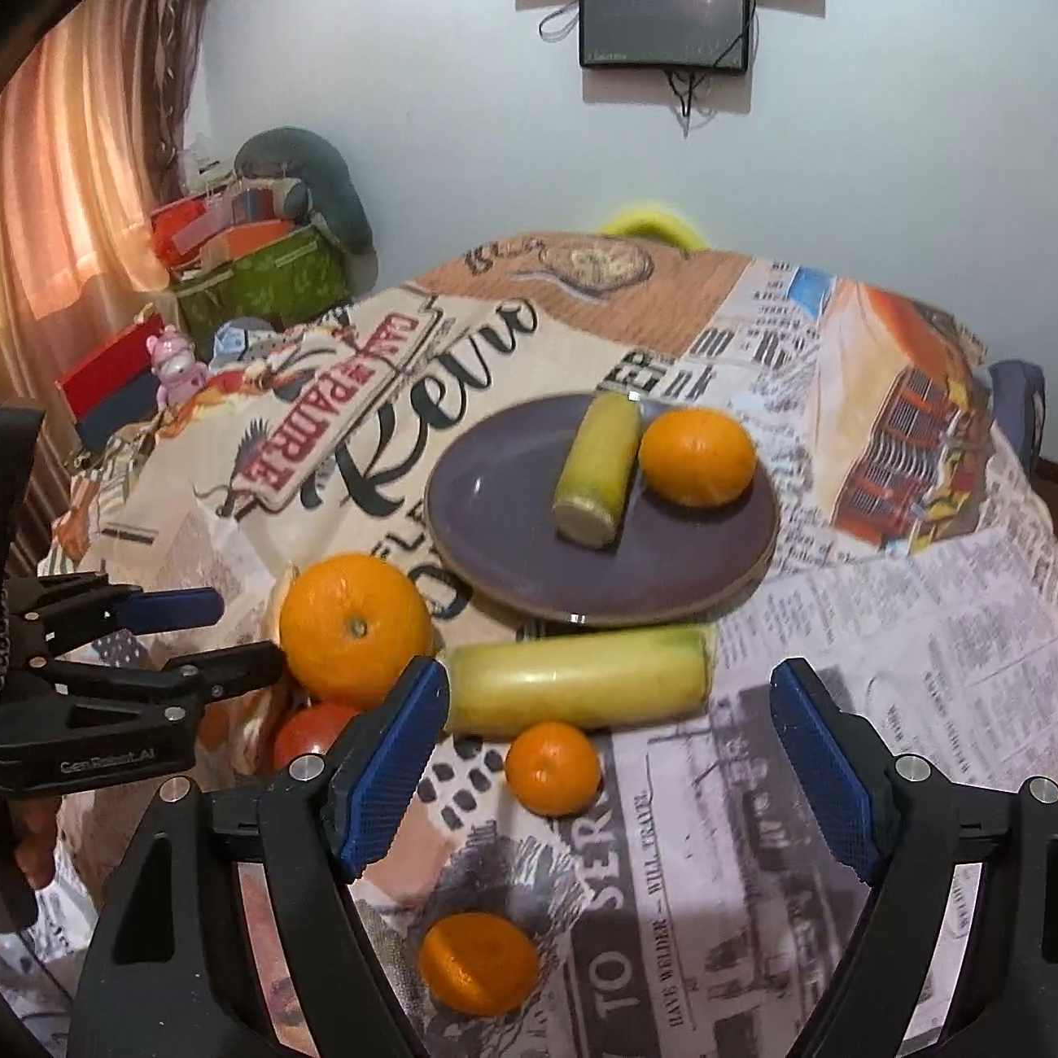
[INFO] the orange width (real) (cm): 6
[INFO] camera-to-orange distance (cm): 25
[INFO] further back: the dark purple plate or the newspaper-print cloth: dark purple plate
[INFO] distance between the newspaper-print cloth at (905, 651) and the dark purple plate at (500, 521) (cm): 22
